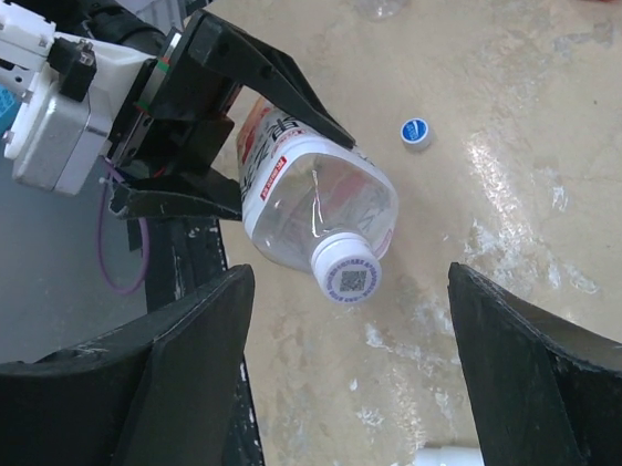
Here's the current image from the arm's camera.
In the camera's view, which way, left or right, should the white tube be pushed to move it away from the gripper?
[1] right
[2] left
[1] right
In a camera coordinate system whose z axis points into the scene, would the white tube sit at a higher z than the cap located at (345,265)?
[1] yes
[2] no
[1] yes
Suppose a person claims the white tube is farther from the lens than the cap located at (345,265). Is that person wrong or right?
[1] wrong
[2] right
[2] right
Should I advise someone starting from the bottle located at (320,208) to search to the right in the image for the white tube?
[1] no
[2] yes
[2] yes
